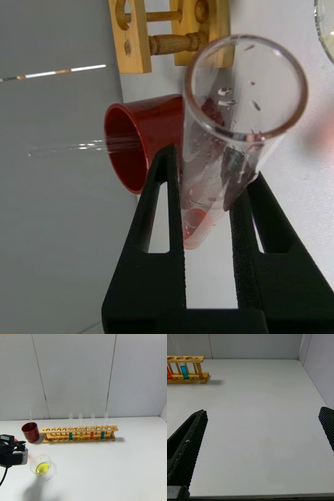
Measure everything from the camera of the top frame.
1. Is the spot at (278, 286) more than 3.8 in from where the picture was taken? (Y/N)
N
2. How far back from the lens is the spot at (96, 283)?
20.8 in
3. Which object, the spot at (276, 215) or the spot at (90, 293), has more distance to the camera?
The spot at (90, 293)
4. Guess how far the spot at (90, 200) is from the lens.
19.1 in
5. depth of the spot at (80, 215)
19.0 in
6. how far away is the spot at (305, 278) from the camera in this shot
2.9 in
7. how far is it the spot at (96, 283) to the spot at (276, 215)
19.5 in
